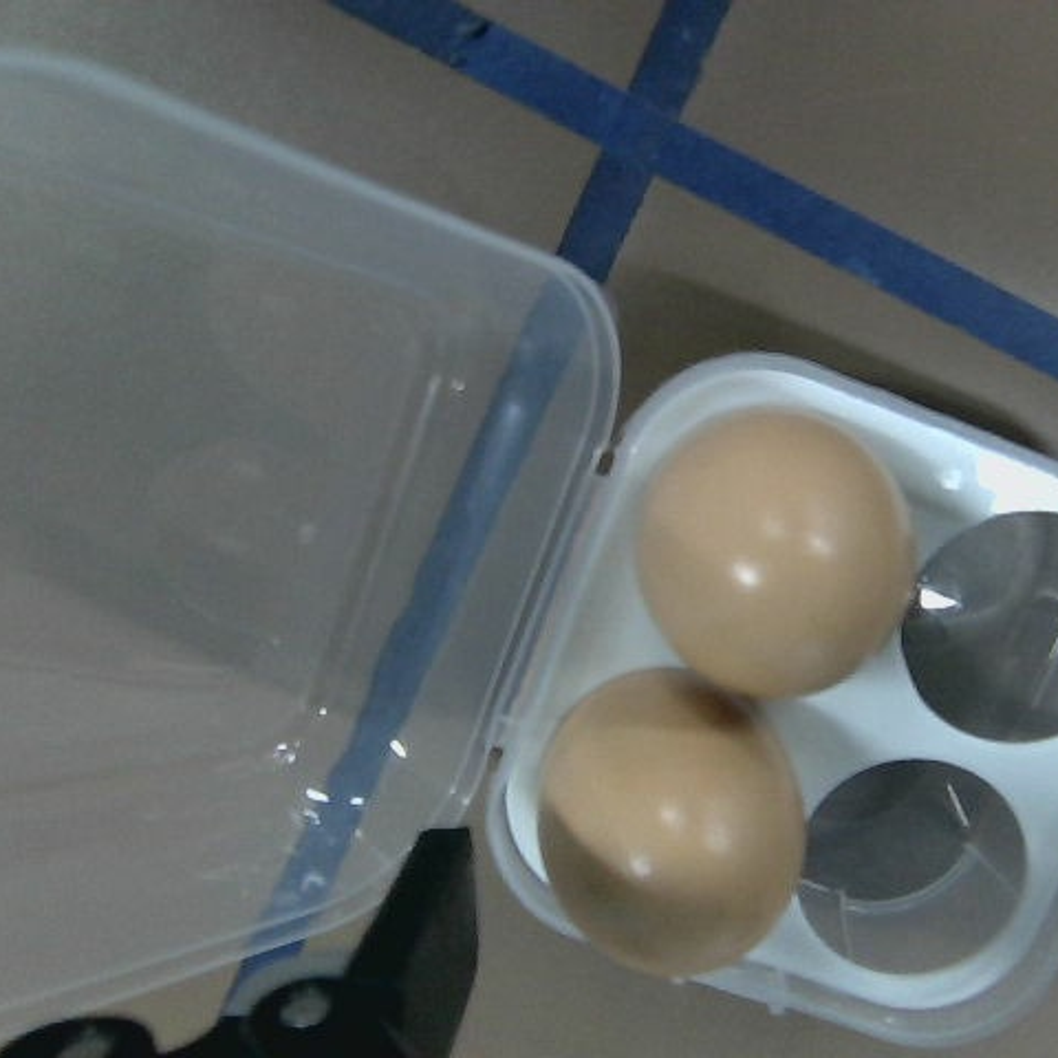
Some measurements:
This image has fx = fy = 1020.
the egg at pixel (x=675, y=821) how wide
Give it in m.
Roughly 0.044 m.
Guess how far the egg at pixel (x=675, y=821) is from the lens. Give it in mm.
I'd say 146 mm.
